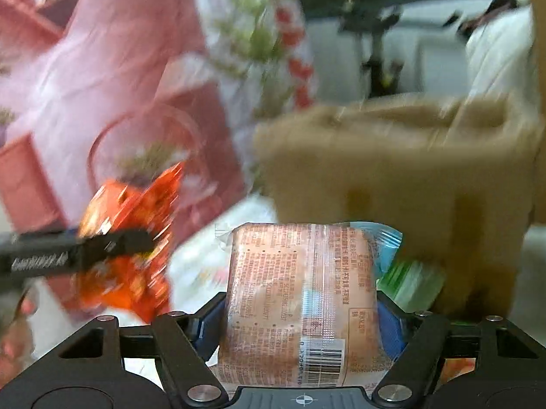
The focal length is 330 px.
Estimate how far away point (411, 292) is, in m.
0.281
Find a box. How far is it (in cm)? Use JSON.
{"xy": [402, 179], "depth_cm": 29.0}
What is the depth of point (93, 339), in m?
0.074
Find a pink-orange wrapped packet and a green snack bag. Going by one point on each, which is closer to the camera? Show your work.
Pink-orange wrapped packet: at (302, 292), depth: about 12.9 cm
Green snack bag: at (411, 279), depth: about 28.8 cm
Comparison: 12.9 < 28.8
Closer to the camera: pink-orange wrapped packet
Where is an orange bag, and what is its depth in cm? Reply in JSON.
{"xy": [125, 288], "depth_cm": 19.9}
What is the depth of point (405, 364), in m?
0.068
